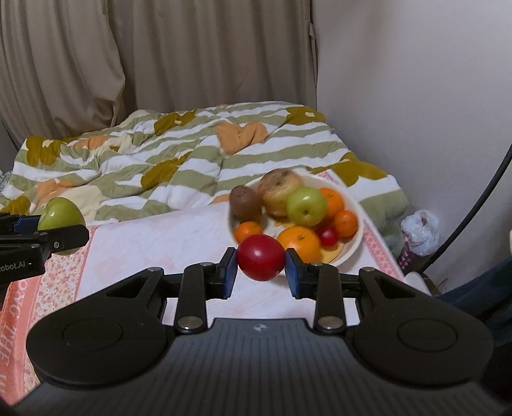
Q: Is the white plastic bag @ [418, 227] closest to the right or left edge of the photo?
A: Right.
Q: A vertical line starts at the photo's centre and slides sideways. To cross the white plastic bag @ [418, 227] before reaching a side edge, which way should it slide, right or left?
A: Right.
